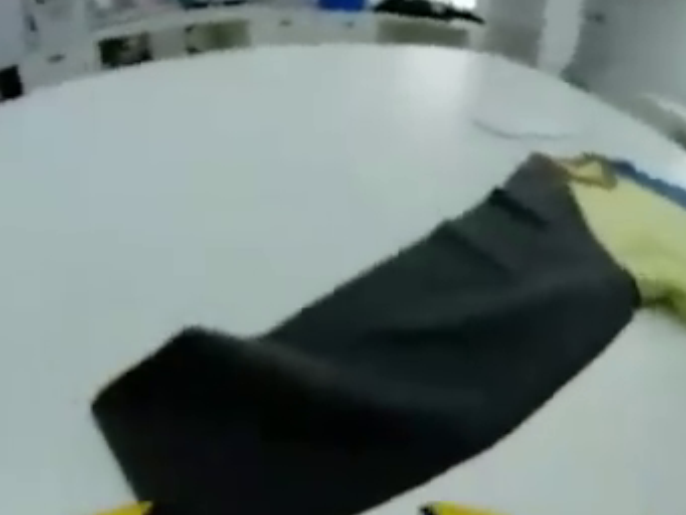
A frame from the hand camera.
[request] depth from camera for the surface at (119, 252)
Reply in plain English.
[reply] 23.2 centimetres.
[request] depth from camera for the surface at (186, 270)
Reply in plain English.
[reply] 22.2 centimetres.
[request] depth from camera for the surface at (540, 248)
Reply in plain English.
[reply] 27.3 centimetres.
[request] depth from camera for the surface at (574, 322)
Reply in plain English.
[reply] 21.6 centimetres.
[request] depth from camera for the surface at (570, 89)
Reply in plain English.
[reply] 96.3 centimetres.
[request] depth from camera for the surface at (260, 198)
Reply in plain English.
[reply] 29.2 centimetres.
